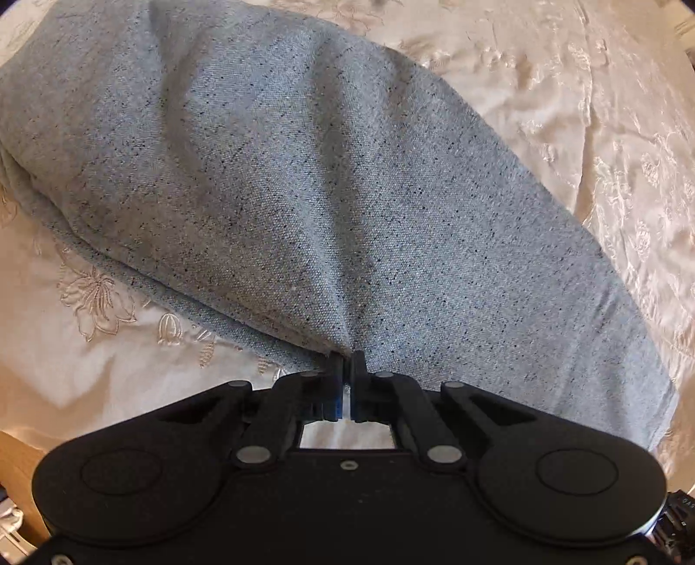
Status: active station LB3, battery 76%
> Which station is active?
The active station is LB3.
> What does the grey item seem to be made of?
It seems to be made of a soft, speckled knit or woven fabric.
> For the point at (x=451, y=235) and the point at (x=370, y=477), which is farther from the camera?
point at (x=451, y=235)
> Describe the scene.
A black gripper is at the bottom of the view, with its fingertips at the edge of a speckled blue-grey cloth. The cloth lies partly folded on a shiny, cream-coloured fabric with an embroidered floral pattern.
> What depth would a depth sensor at the camera report for the spot seen at (x=304, y=183) in centimeters? Leave out the unit.
14.9
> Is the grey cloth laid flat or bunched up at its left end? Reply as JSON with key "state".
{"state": "bunched up"}
